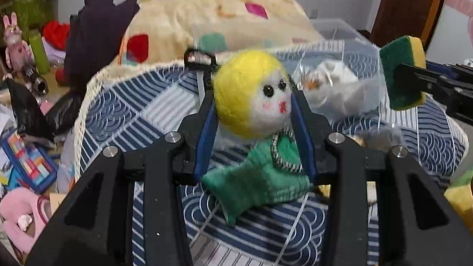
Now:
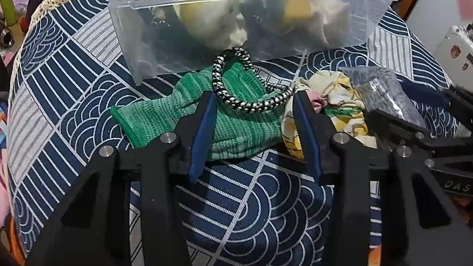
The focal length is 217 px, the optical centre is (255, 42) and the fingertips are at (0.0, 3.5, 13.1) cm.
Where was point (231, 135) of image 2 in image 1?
[286, 186]
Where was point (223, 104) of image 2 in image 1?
[281, 167]
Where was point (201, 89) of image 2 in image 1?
[265, 159]
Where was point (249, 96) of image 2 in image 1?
[295, 159]
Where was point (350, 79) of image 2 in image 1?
[364, 139]
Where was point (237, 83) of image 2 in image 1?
[288, 152]
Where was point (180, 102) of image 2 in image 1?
[251, 168]
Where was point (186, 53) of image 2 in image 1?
[244, 129]
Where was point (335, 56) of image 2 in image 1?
[354, 122]
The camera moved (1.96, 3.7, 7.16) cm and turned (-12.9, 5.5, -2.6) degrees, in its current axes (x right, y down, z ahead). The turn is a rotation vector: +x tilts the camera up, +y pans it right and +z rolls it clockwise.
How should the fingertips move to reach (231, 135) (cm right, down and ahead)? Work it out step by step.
Match in image 1: (286, 186)
Lens distortion: too large to triangulate
Estimated depth ≈ 11.8 cm
Right of the camera ≈ -1.4 cm
Down from the camera ≈ 5.5 cm
From the fingertips = (right, down, depth) - fingertips = (-1.4, 5.5, 11.8) - (0.0, 3.5, 13.1) = (-1.4, 2.0, -1.3) cm
Between the fingers? maybe
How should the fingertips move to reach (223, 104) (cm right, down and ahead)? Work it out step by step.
Match in image 1: (281, 167)
Lens distortion: too large to triangulate
Estimated depth ≈ 12.4 cm
Right of the camera ≈ -1.9 cm
Down from the camera ≈ 3.7 cm
From the fingertips = (right, down, depth) - fingertips = (-1.9, 3.7, 12.4) - (0.0, 3.5, 13.1) = (-1.9, 0.2, -0.7) cm
Between the fingers? yes
